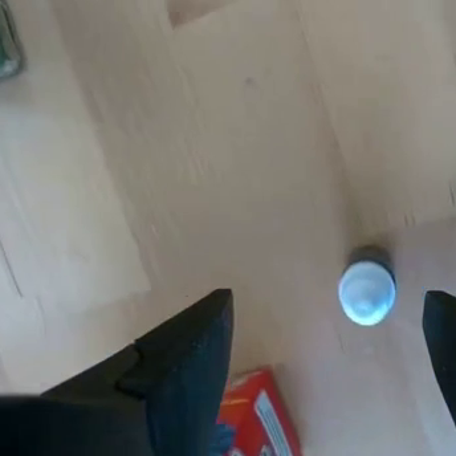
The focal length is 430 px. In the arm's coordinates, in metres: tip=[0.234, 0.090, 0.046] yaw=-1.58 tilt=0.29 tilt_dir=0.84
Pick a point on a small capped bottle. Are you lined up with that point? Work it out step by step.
Small capped bottle: pixel (367, 292)
Spot straight below the gripper: (345, 280)
Error right in the image ≈ 0.007 m
Error up in the image ≈ -0.002 m
Image right, in the arm's axes = (cos(yaw), sin(yaw)) = (cos(-1.58), sin(-1.58)) = (-0.009, -1.000)
Image up, in the arm's axes = (-sin(yaw), cos(yaw)) = (1.000, -0.009)
Move = error right × image right + error up × image up = 0.007 × (-0.009, -1.000) + (-0.002) × (1.000, -0.009) = (-0.002, -0.007) m
New position = tip + move = (0.234, 0.090) + (-0.002, -0.007) = (0.232, 0.083) m
Distance to move = √((-0.002)² + (-0.007)²) = 0.007 m
Lined up (within 0.02 m)? 0.007 < 0.02, so yes
